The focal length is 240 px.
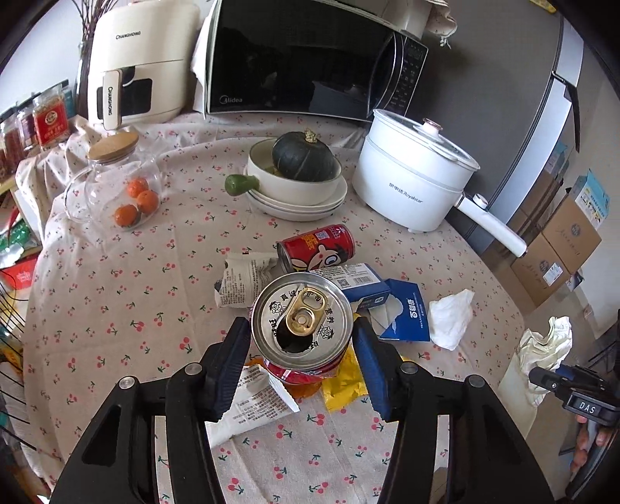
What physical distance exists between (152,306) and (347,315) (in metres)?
0.23

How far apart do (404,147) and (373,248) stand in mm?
175

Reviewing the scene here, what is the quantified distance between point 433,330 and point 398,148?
0.28 m

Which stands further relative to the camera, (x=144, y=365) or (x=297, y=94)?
(x=297, y=94)

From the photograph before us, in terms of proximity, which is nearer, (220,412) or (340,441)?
(220,412)

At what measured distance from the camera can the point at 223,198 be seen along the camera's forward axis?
375mm

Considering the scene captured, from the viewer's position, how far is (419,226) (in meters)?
0.41

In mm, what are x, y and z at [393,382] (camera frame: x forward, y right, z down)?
(67, 30, 40)

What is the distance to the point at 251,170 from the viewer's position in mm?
320

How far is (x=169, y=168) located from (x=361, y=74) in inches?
16.79

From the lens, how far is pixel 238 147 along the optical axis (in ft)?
1.39

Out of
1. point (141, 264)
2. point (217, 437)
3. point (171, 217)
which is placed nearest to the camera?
point (217, 437)

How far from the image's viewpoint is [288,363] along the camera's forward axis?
0.323 ft

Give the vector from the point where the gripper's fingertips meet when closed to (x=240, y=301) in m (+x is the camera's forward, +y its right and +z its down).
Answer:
(0.112, -0.065, 0.007)

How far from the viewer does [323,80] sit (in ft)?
1.18

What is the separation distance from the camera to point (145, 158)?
0.33m

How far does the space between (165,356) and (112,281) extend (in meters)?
0.13

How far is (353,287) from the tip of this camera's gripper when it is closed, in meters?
0.14

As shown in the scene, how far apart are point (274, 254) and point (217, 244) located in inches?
3.21

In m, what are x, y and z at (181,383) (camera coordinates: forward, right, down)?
(0.064, -0.040, 0.040)

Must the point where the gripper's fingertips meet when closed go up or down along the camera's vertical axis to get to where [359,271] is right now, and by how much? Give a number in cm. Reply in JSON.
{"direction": "up", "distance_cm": 2.3}

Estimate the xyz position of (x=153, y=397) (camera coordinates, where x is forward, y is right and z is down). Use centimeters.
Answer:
(6.1, -5.2, 4.7)

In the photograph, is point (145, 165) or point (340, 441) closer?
point (340, 441)

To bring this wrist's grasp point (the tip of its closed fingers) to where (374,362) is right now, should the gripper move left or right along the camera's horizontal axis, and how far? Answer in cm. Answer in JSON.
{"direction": "right", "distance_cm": 2.6}

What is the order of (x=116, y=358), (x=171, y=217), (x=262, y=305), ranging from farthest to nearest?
1. (x=171, y=217)
2. (x=116, y=358)
3. (x=262, y=305)

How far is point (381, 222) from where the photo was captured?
0.42 m

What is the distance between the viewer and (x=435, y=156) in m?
0.30
